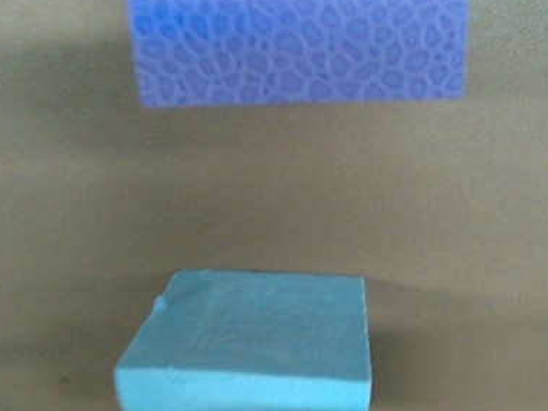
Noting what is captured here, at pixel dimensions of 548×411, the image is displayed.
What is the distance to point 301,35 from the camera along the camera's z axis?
0.159 meters

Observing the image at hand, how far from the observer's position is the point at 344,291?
0.173m

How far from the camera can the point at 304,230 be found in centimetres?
17.8

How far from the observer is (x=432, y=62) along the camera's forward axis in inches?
6.20

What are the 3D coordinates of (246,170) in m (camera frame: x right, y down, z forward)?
(-0.008, -0.011, 0.174)

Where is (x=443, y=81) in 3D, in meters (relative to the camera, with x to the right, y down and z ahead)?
(0.048, -0.035, 0.159)

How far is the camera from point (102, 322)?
7.81 inches

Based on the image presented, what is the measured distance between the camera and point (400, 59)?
6.22 inches

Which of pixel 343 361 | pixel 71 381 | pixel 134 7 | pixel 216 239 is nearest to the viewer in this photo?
pixel 343 361

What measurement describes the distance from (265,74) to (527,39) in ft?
0.239

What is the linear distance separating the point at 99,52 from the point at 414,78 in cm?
9.2

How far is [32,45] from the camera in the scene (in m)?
0.170

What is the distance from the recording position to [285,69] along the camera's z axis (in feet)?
0.533

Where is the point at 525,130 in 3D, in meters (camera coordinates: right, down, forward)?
(0.073, -0.022, 0.160)

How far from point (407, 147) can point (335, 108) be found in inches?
0.96

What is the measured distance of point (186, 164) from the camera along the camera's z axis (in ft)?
0.577

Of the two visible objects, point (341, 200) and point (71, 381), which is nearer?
point (341, 200)

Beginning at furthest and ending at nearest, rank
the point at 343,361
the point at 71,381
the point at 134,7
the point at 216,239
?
the point at 71,381
the point at 216,239
the point at 134,7
the point at 343,361

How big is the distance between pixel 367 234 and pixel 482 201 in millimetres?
36

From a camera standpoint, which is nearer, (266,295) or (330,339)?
(330,339)

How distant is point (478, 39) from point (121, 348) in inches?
6.13

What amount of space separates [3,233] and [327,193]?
0.111 metres

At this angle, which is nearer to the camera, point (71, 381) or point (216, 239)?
point (216, 239)
